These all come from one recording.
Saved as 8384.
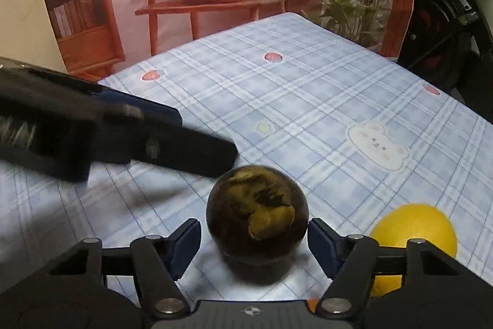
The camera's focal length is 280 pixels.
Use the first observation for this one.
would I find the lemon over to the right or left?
right
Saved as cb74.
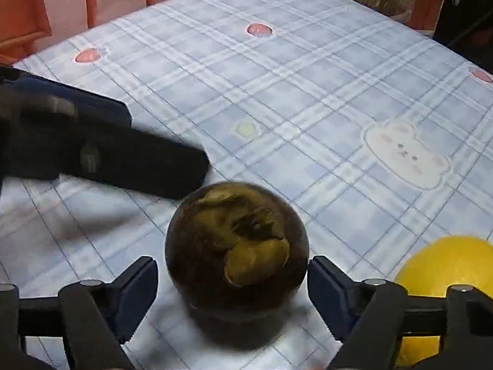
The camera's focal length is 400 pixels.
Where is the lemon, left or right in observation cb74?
right
